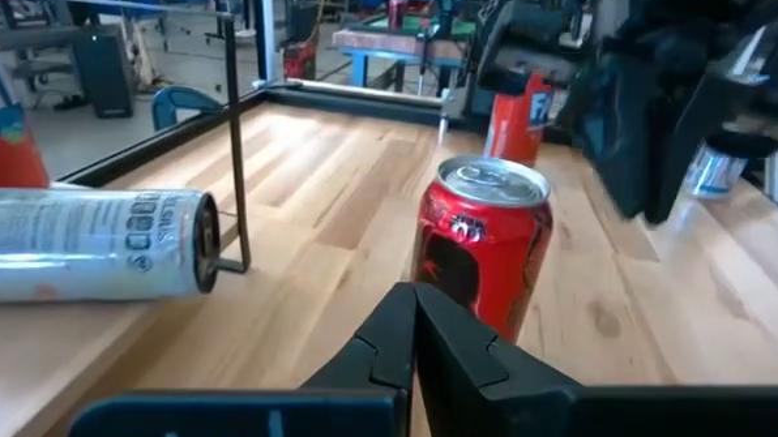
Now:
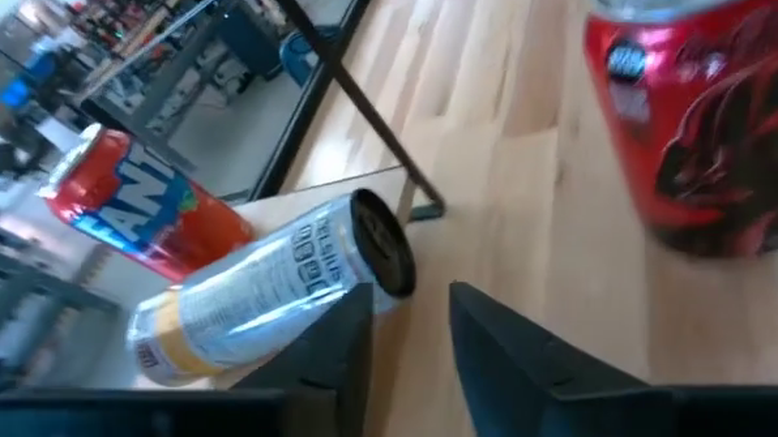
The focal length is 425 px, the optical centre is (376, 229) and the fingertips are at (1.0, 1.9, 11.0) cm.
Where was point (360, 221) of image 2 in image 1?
[199, 215]
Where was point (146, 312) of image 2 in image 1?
out of view
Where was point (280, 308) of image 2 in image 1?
[90, 238]
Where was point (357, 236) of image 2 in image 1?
[195, 221]
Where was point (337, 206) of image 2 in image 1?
[187, 194]
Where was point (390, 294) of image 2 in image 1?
[197, 277]
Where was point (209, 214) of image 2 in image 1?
[23, 157]
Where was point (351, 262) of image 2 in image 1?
[181, 234]
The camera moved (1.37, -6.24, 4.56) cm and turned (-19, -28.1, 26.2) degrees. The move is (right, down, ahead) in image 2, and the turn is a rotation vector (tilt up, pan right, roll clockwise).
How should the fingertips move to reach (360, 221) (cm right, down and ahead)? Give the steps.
Same point in image 1: (199, 215)
Lens distortion: small
Corrected for the turn = (199, 215) rotated by (19, 28.1, -26.2) degrees = (388, 108)
Shift in y = 108 − 221 = -113 px
Pixels from centre = 108 − 229 = -121 px
Depth = (focal length × move down − pixels from centre × move ahead) / shift = (425 × (-6.24) − (-121) × 4.56) / (-113) = (-2652 − (-551.76)) / (-113) = -2100.24 / (-113) = 18.6 cm
Right of the camera = (x − centre x) × depth / focal length = (360 − 376) × 18.6 / 425 = -0.7 cm
Down from the camera = (y − centre y) × depth / focal length = (221 − 229) × 18.6 / 425 = -0.4 cm
From the fingertips = (right, down, depth) − fingertips = (-0.7, -0.4, 18.6) − (1.0, 1.9, 11.0) = (-1.7, -2.3, 7.6) cm
Between the fingers? no
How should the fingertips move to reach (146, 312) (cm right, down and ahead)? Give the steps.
Same point in image 1: out of view, so can't triangulate
Depth ≈ 23.1 cm
Right of the camera = (x − centre x) × depth / focal length = (146 − 376) × 23.1 / 425 = -12.5 cm
Down from the camera = (y − centre y) × depth / focal length = (312 − 229) × 23.1 / 425 = 4.5 cm
From the fingertips = (right, down, depth) − fingertips = (-12.5, 4.5, 23.1) − (1.0, 1.9, 11.0) = (-13.5, 2.6, 12.1) cm
Between the fingers? no
